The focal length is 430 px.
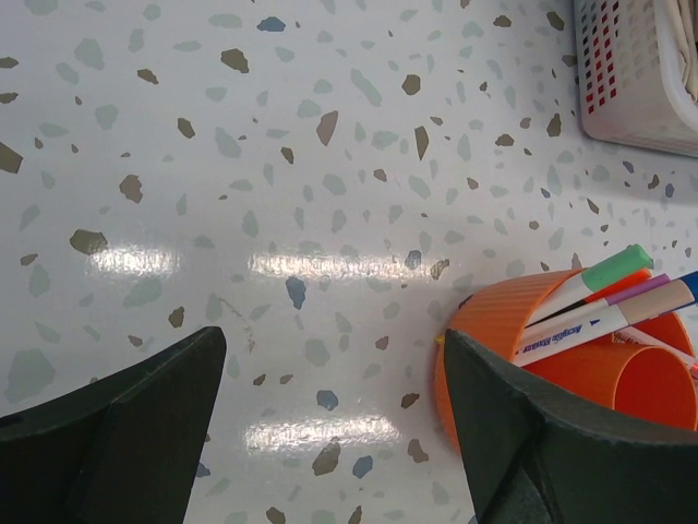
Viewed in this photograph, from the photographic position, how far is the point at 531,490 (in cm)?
7.6

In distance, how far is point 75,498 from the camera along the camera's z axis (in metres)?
0.069

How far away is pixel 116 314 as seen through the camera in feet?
0.794

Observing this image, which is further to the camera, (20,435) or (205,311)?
(205,311)

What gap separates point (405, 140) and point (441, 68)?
0.237ft

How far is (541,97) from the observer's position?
36.9 centimetres

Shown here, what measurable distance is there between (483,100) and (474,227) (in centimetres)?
10.7

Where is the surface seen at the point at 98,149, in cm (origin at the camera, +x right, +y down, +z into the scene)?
(-15.1, -6.8, 24.8)

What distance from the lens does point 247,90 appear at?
281 millimetres

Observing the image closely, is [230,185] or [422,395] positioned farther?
[422,395]

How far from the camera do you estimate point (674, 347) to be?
0.874 ft

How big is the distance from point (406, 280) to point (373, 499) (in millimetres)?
149

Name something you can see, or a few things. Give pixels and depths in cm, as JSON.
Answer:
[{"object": "tray", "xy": [491, 328], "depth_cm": 24.0}]

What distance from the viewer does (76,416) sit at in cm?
7.3

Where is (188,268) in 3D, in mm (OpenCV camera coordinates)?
(-102, 2, 258)

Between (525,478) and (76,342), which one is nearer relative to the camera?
(525,478)

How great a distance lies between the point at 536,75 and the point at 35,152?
378mm

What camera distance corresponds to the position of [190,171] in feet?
0.865
